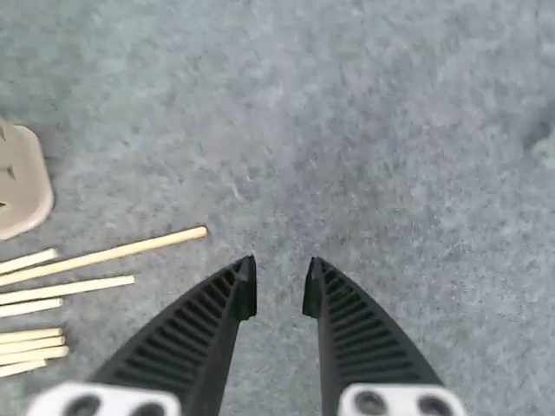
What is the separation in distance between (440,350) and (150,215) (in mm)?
178

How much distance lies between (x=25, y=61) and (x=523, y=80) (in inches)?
12.77

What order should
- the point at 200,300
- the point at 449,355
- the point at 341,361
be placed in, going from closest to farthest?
the point at 341,361
the point at 200,300
the point at 449,355

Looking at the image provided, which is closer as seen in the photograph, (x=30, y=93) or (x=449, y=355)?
(x=449, y=355)

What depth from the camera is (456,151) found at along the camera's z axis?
0.23 meters

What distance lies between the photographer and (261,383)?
0.21 metres

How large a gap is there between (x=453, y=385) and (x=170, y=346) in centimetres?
17.3

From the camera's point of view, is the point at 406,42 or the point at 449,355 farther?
the point at 406,42

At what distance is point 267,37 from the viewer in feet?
0.84

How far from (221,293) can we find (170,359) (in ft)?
0.10

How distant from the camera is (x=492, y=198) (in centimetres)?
22.3

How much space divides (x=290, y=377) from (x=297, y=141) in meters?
0.13

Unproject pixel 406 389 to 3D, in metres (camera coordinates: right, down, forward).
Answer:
(0.025, 0.035, 0.075)

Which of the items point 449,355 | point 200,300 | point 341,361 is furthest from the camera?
point 449,355

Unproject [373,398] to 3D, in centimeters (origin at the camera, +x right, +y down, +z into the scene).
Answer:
(1.9, 3.7, 7.5)

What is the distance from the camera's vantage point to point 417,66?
9.54 inches

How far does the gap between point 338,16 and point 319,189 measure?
0.381ft

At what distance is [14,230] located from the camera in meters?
0.23

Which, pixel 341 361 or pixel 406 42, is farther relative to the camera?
pixel 406 42

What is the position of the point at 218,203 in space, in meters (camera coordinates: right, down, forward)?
(-0.032, -0.001, 0.233)

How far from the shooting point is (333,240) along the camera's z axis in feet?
0.73

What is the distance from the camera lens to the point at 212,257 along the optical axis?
0.23 meters
